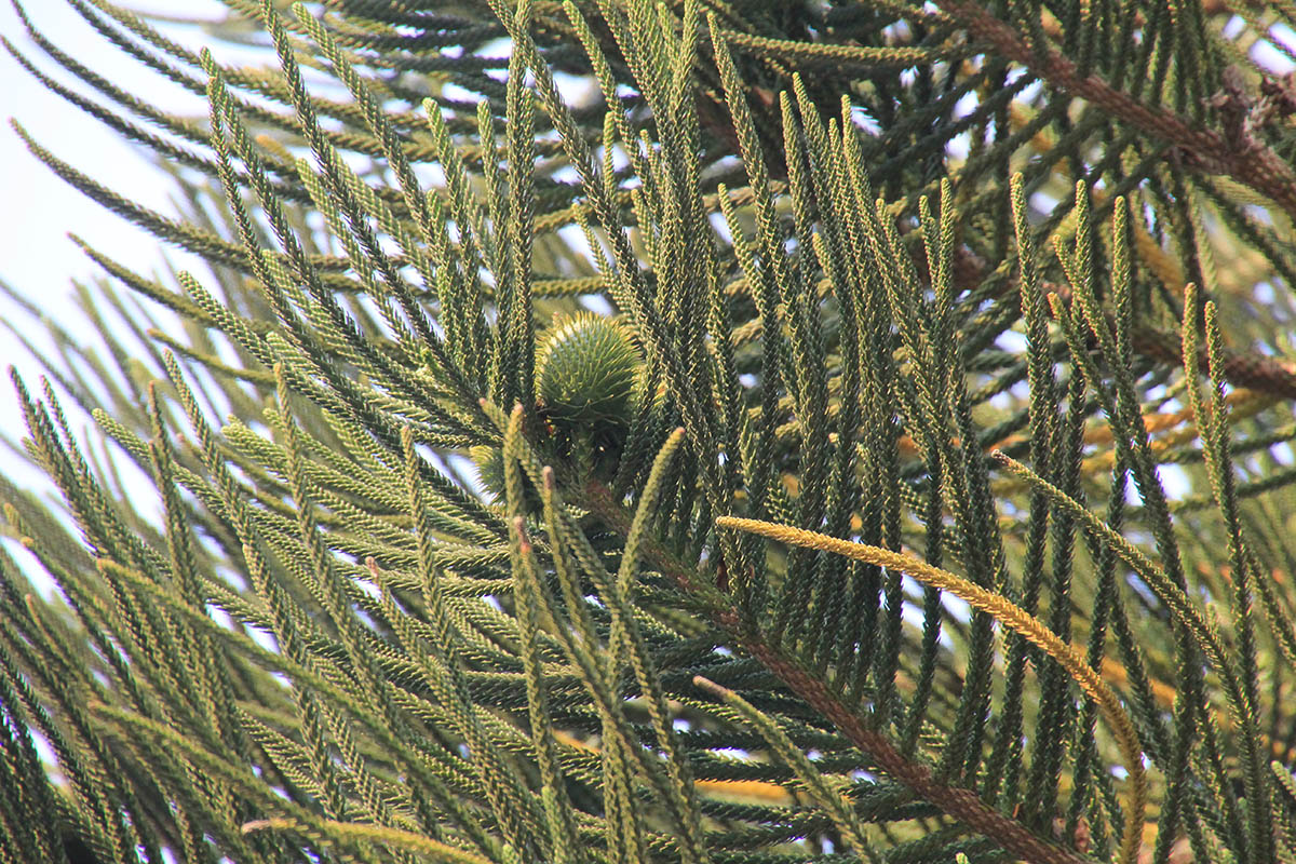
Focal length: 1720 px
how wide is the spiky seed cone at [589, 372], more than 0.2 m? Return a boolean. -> false
